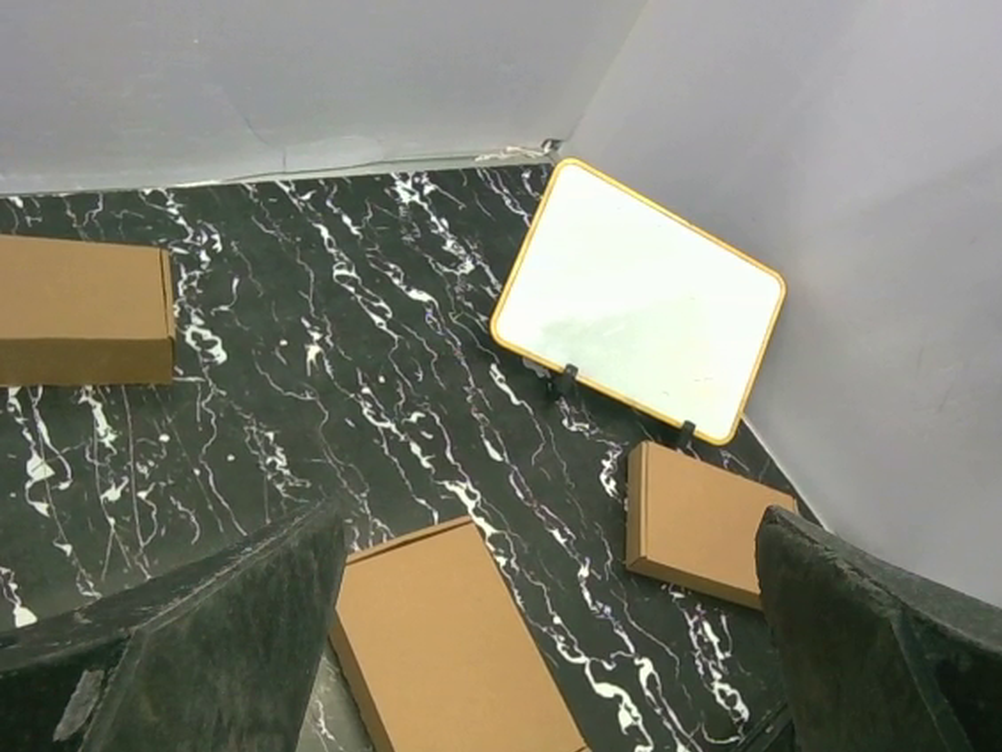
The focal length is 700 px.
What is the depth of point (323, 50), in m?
0.663
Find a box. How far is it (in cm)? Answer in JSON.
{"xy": [467, 719], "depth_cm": 48.3}
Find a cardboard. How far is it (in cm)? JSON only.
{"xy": [696, 513], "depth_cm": 69.5}
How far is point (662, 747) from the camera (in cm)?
57.6
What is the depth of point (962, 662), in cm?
7.2
